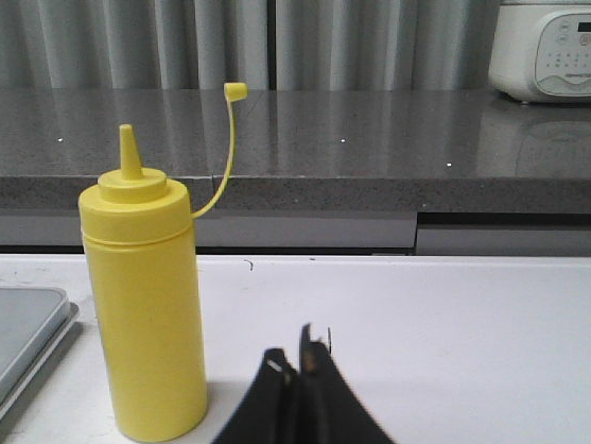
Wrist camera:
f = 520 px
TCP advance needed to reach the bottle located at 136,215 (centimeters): 17
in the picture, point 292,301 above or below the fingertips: above
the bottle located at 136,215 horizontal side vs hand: left
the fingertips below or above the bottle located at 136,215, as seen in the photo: below
